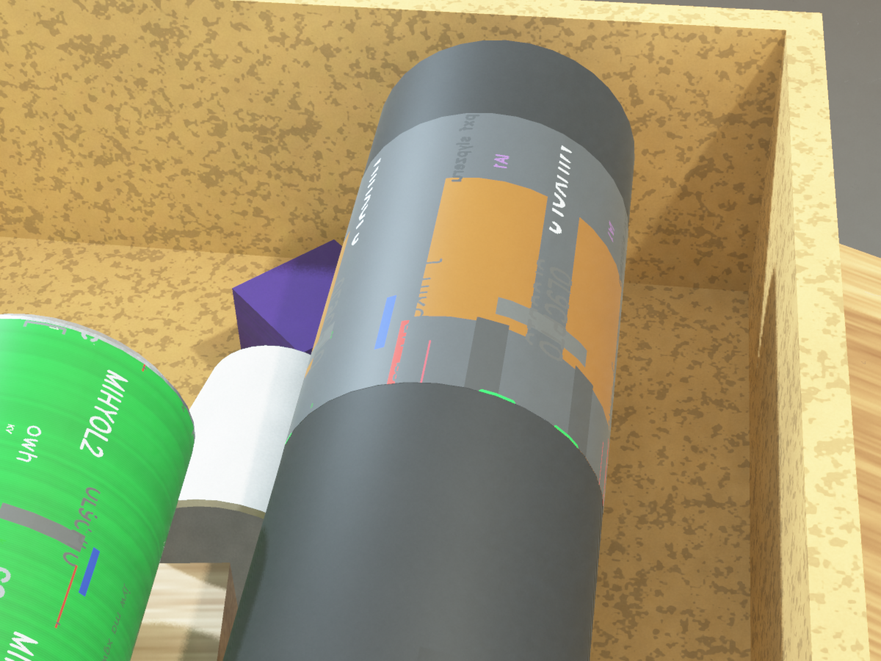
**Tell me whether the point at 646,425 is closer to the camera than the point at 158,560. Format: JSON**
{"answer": false}

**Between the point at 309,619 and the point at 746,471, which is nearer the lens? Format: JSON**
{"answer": "point at 309,619"}

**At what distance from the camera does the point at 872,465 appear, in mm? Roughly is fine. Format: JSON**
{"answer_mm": 543}

